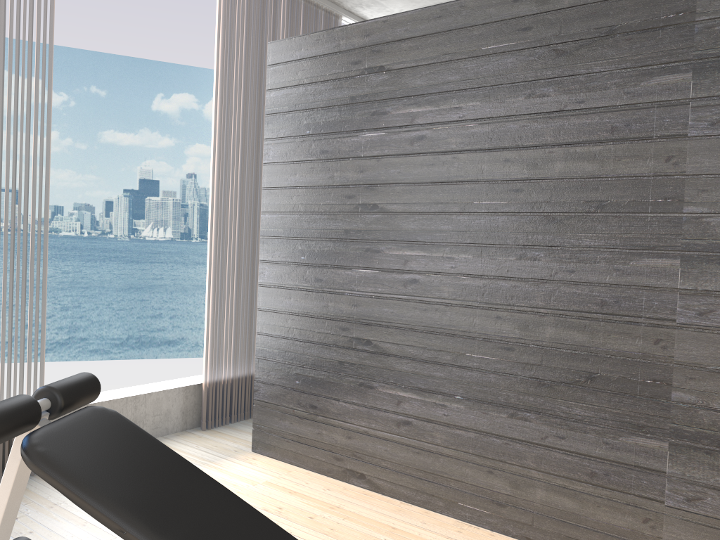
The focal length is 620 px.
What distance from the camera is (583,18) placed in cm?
227

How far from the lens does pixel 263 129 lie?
12.7 ft

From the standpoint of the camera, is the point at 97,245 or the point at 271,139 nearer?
the point at 271,139

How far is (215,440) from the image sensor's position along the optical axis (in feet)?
11.3

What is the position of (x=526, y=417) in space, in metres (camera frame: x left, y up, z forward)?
(-0.64, -0.57, 2.40)

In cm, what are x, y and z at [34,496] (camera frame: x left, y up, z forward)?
(137, -95, 262)

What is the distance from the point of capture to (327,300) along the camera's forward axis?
2988 millimetres

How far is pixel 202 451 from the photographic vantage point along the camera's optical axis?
3.26 metres

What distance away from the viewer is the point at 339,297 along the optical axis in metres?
2.94

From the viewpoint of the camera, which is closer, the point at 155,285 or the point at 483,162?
the point at 483,162

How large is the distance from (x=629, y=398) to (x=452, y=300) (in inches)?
30.1

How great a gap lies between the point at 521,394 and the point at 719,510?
2.40 ft

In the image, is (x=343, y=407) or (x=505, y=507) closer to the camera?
(x=505, y=507)

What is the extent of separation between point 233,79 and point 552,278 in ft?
7.45

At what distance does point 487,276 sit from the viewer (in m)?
2.50

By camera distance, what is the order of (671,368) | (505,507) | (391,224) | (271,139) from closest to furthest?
1. (671,368)
2. (505,507)
3. (391,224)
4. (271,139)

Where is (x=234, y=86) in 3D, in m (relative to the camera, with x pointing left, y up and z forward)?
(0.74, 1.09, 3.69)

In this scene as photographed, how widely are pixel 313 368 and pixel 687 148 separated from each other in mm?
1859

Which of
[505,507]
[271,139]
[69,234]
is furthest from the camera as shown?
[69,234]

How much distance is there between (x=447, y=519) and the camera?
2.57 meters

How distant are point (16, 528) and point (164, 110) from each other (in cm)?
3090

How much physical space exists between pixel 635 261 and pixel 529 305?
16.4 inches
